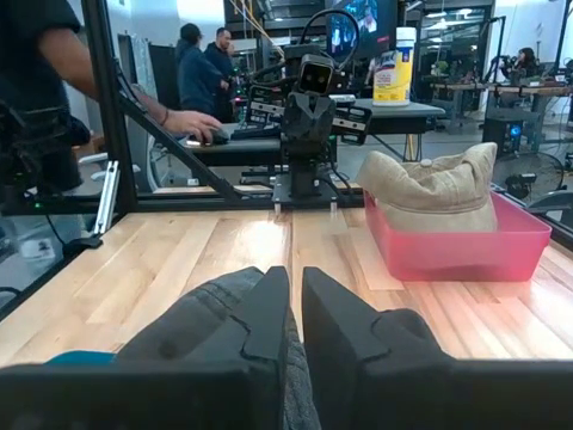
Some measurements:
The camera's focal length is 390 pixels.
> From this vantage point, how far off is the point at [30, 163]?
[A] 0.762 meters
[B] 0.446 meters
[A] 0.762 meters
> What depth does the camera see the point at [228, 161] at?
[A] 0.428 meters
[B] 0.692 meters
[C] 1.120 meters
[C] 1.120 meters
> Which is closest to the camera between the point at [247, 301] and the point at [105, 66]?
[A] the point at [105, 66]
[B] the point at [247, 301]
[B] the point at [247, 301]
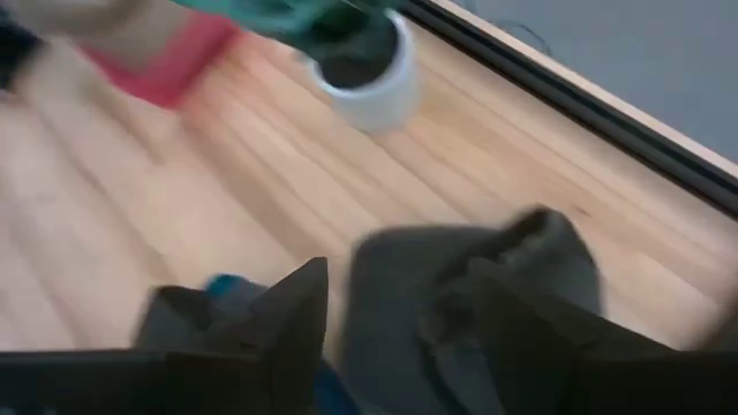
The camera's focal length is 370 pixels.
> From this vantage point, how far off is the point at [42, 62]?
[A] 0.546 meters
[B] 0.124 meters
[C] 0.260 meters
[A] 0.546 meters
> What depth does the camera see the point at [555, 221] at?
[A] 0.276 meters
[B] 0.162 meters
[A] 0.276 meters
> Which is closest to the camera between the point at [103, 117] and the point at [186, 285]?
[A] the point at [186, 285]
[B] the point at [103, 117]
[A] the point at [186, 285]
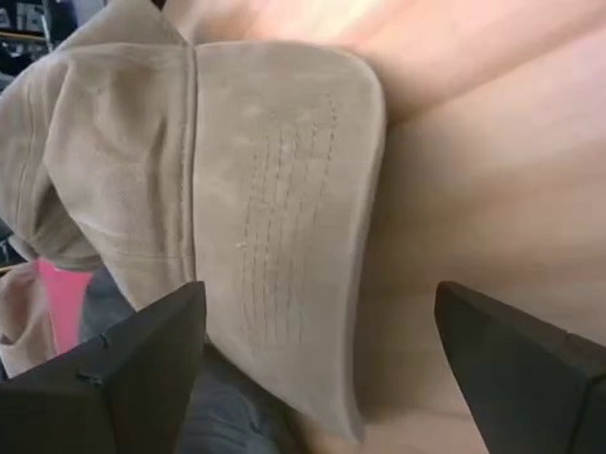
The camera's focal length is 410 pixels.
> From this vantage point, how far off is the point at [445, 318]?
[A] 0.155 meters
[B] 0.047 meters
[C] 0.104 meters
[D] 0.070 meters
[C] 0.104 meters
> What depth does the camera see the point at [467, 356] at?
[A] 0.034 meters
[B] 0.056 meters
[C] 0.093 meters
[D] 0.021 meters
[C] 0.093 meters
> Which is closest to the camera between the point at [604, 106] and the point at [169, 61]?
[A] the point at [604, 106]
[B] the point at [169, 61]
[A] the point at [604, 106]
